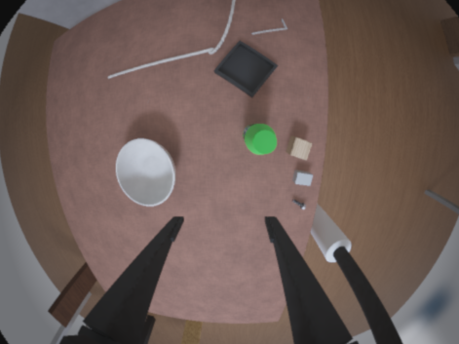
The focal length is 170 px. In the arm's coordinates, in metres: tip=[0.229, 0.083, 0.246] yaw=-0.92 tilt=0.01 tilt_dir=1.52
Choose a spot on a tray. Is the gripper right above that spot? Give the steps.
Tray: at (246, 68)
Spot straight below the gripper: (232, 158)
Offset right in the picture ≈ 0.030 m
Offset up in the picture ≈ 0.187 m
Picture right, in the arm's axes = (cos(yaw), sin(yaw)) = (cos(-0.92), sin(-0.92)) = (0.606, -0.796)
Picture up, in the arm's axes = (-sin(yaw), cos(yaw)) = (0.796, 0.606)
Move = offset right × picture right + offset up × picture up = 0.030 × (0.606, -0.796) + 0.187 × (0.796, 0.606) = (0.167, 0.089) m
Goal = tip + move = (0.229, 0.083) + (0.167, 0.089) = (0.396, 0.172) m
Distance to move = √(0.167² + 0.089²) = 0.189 m
Lined up (within 0.02 m)? 0.189 ≥ 0.02, so no
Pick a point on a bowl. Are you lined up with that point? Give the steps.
Bowl: at (145, 172)
Spot straight below the gripper: (232, 158)
Offset right in the picture ≈ -0.199 m
Offset up in the picture ≈ -0.024 m
Picture right, in the arm's axes = (cos(yaw), sin(yaw)) = (cos(-0.92), sin(-0.92)) = (0.606, -0.796)
Picture up, in the arm's axes = (-sin(yaw), cos(yaw)) = (0.796, 0.606)
Move = offset right × picture right + offset up × picture up = -0.199 × (0.606, -0.796) + (-0.024) × (0.796, 0.606) = (-0.140, 0.144) m
Goal = tip + move = (0.229, 0.083) + (-0.140, 0.144) = (0.089, 0.227) m
Distance to move = √((-0.140)² + 0.144²) = 0.201 m
Lined up (within 0.02 m)? 0.201 ≥ 0.02, so no
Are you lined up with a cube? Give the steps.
Cube: at (298, 147)
Spot straight below the gripper: (232, 158)
Offset right in the picture ≈ 0.128 m
Offset up in the picture ≈ 0.031 m
Picture right, in the arm's axes = (cos(yaw), sin(yaw)) = (cos(-0.92), sin(-0.92)) = (0.606, -0.796)
Picture up, in the arm's axes = (-sin(yaw), cos(yaw)) = (0.796, 0.606)
Move = offset right × picture right + offset up × picture up = 0.128 × (0.606, -0.796) + 0.031 × (0.796, 0.606) = (0.102, -0.083) m
Goal = tip + move = (0.229, 0.083) + (0.102, -0.083) = (0.331, 0.000) m
Distance to move = √(0.102² + (-0.083)²) = 0.132 m
Lined up (within 0.02 m)? 0.132 ≥ 0.02, so no
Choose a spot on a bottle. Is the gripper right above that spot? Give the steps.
Bottle: at (260, 138)
Spot straight below the gripper: (232, 158)
Offset right in the picture ≈ 0.040 m
Offset up in the picture ≈ 0.053 m
Picture right, in the arm's axes = (cos(yaw), sin(yaw)) = (cos(-0.92), sin(-0.92)) = (0.606, -0.796)
Picture up, in the arm's axes = (-sin(yaw), cos(yaw)) = (0.796, 0.606)
Move = offset right × picture right + offset up × picture up = 0.040 × (0.606, -0.796) + 0.053 × (0.796, 0.606) = (0.066, 0.000) m
Goal = tip + move = (0.229, 0.083) + (0.066, 0.000) = (0.295, 0.083) m
Distance to move = √(0.066² + 0.000²) = 0.066 m
Lined up (within 0.02 m)? 0.066 ≥ 0.02, so no
